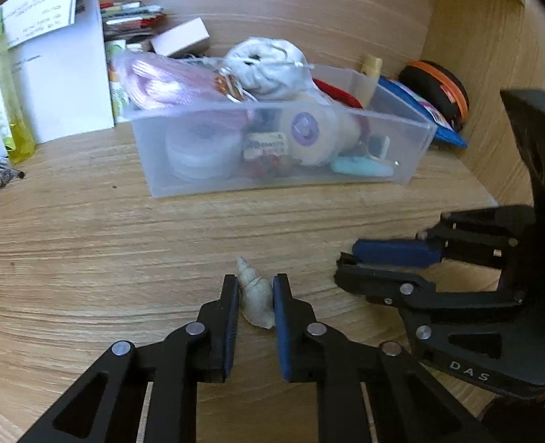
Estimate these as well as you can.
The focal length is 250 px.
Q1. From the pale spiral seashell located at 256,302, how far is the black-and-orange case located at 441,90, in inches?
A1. 16.8in

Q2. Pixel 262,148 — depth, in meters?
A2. 0.168m

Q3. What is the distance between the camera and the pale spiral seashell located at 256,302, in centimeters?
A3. 12.1cm

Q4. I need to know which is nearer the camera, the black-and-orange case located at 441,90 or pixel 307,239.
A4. Pixel 307,239

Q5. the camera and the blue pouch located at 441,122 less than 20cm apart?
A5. Nope

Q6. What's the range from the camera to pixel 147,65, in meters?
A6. 0.116m

